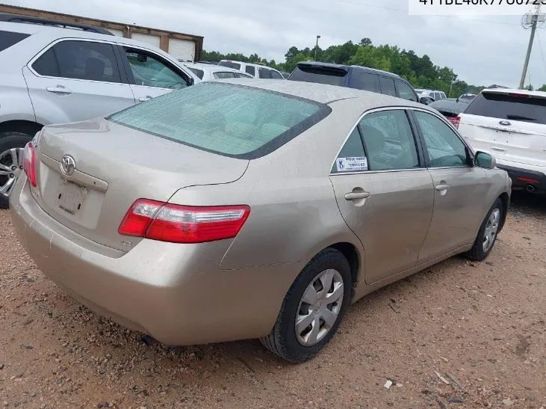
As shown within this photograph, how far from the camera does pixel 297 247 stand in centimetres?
261

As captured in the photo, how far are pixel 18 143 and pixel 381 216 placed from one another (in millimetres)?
3535

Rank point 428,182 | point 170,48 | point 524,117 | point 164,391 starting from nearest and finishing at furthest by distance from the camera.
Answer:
point 164,391 → point 428,182 → point 524,117 → point 170,48

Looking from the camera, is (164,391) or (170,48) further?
(170,48)

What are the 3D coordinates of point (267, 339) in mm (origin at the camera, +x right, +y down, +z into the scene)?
(-33, 745, 2823)

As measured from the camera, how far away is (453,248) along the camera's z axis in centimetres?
451

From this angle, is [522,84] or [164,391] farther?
[522,84]

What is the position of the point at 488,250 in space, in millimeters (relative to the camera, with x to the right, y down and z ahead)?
(2225, 480, 5312)

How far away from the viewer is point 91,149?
256cm

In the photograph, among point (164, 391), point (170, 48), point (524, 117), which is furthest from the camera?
point (170, 48)

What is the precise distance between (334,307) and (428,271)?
2048 millimetres

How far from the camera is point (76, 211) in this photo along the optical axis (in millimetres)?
2546

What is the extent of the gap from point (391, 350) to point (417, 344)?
0.25 meters

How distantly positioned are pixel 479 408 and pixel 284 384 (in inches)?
43.9

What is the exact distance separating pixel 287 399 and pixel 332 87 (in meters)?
2.10

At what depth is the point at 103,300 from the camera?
240cm

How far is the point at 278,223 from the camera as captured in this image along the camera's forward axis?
2.51 m

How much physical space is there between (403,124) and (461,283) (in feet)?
5.77

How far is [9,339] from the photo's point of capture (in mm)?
2911

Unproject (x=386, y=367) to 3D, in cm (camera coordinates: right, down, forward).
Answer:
(70, 101, 316)

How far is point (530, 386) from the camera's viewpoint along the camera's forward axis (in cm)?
316

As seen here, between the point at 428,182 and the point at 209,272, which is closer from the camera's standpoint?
the point at 209,272

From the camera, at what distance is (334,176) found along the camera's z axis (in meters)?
2.93
